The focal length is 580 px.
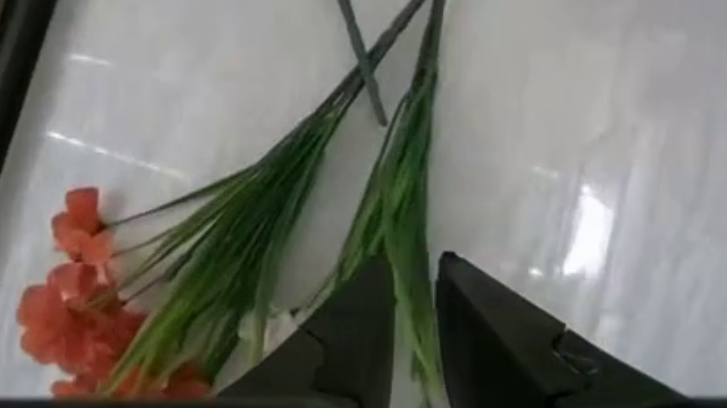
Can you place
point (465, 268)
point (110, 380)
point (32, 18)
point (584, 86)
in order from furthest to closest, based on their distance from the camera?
point (32, 18) → point (584, 86) → point (110, 380) → point (465, 268)

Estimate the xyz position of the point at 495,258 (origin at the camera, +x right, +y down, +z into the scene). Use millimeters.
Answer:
(58, 23, 253)

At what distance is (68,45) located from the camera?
291 millimetres

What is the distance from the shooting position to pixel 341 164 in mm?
264

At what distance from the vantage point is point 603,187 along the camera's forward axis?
251 millimetres

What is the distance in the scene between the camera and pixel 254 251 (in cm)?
25.1

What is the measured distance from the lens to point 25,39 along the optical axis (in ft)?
0.945

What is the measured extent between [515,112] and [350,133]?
7.6 centimetres

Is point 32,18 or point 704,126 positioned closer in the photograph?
point 704,126

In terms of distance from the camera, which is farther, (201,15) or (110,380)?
(201,15)

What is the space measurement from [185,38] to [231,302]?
0.134 metres

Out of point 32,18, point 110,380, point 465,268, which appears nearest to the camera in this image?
point 465,268

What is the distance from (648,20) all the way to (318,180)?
0.547 ft

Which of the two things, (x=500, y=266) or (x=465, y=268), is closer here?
(x=465, y=268)

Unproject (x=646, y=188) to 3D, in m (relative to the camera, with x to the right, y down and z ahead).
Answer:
(0.123, -0.007, 0.249)

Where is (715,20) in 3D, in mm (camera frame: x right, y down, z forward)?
(158, -82, 253)

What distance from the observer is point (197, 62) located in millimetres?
281

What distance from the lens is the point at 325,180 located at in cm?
26.3

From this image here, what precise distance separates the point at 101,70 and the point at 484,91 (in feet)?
0.624

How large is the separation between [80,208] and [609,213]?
24.2cm

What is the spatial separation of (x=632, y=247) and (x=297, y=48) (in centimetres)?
17.7

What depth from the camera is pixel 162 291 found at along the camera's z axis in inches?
9.60

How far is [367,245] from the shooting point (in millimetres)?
246
